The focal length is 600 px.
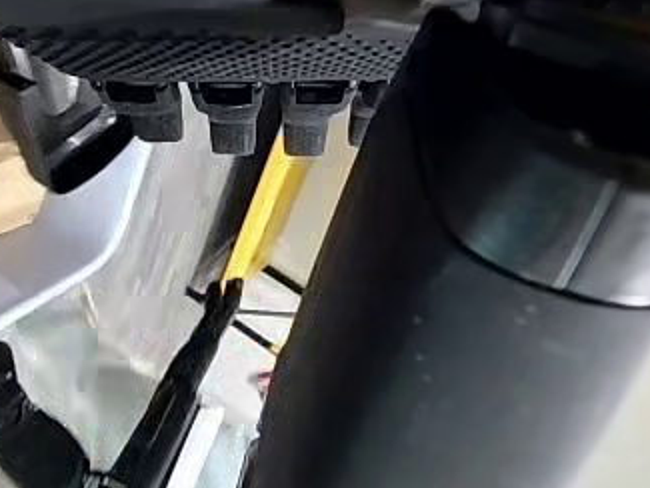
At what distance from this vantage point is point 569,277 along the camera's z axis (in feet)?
0.187

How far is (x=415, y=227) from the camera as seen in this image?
5.9 cm

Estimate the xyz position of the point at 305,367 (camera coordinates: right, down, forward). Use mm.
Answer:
(-3, 15, 74)

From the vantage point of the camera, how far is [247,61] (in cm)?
9.3

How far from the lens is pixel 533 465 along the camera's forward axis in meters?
0.070

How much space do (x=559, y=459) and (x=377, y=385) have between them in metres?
0.021

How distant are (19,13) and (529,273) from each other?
5.6 cm

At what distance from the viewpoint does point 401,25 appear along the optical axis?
0.062 m

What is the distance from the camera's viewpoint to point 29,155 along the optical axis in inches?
19.19

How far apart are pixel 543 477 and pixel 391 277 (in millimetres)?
29

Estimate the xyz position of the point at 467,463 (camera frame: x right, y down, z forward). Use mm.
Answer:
(15, 24, 70)

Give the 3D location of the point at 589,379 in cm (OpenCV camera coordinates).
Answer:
(2.6, 1.3, 6.4)

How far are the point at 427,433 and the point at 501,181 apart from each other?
3.0cm

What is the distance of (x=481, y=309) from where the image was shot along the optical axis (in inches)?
2.36

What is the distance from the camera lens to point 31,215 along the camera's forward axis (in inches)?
24.82

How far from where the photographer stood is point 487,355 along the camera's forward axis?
0.063 meters
